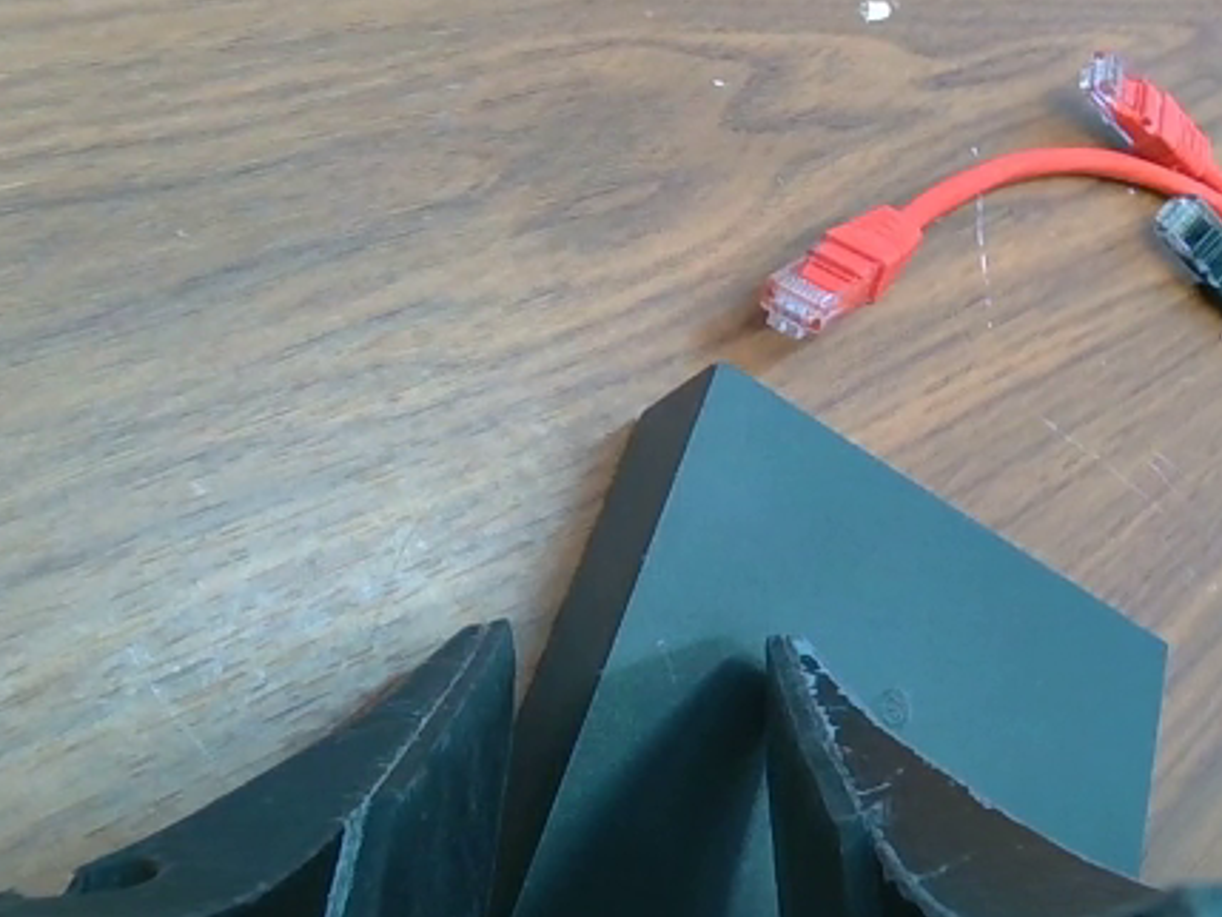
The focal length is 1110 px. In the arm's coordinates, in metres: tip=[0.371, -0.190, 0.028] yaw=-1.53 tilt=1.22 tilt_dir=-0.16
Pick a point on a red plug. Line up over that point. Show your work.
Red plug: at (844, 274)
Where the gripper would land: (640, 659)
Gap right in the image ≈ 0.041 m
Gap up in the image ≈ 0.070 m
Image right, in the arm's axes = (cos(yaw), sin(yaw)) = (cos(-1.53), sin(-1.53)) = (0.041, -0.999)
Image up, in the arm's axes = (-sin(yaw), cos(yaw)) = (0.999, 0.041)
Move = gap right × image right + gap up × image up = 0.041 × (0.041, -0.999) + 0.070 × (0.999, 0.041) = (0.072, -0.038) m
Target = tip + move = (0.371, -0.190) + (0.072, -0.038) = (0.443, -0.228) m
Length of the move = √(0.072² + (-0.038)²) = 0.081 m
Lined up before moving (within 0.02 m)? 0.081 ≥ 0.02, so no
